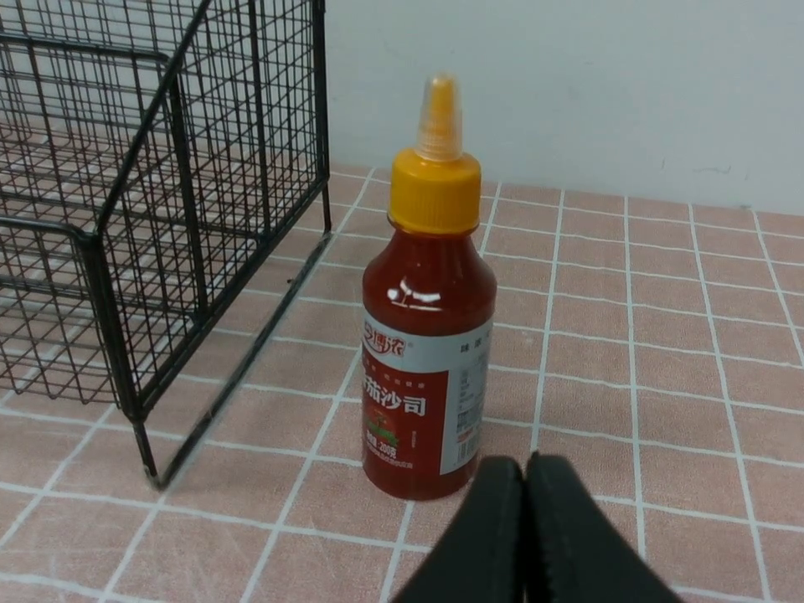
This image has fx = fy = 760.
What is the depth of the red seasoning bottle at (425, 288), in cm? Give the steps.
Physical span ~ 5.0 cm
Endpoints: (362, 288), (497, 289)
Apparent span = sqrt((497 - 362)**2 + (289 - 288)**2) = 135 px
Depth = focal length * physical span / apparent span = 760 * 5.0 / 135 = 28.1 cm
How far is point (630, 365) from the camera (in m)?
0.422
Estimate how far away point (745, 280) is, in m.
0.510
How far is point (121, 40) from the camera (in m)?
0.561
